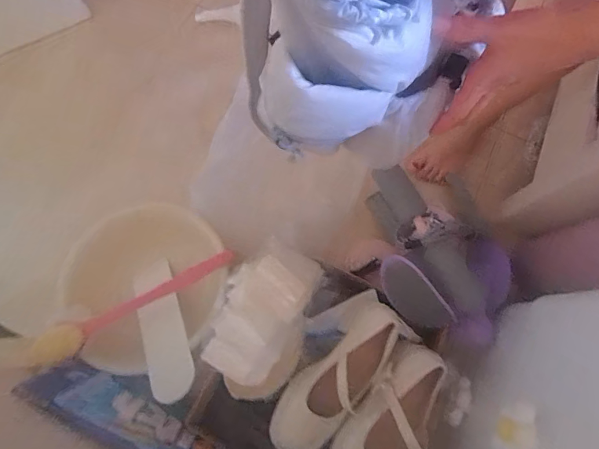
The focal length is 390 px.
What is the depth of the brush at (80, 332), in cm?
63.6
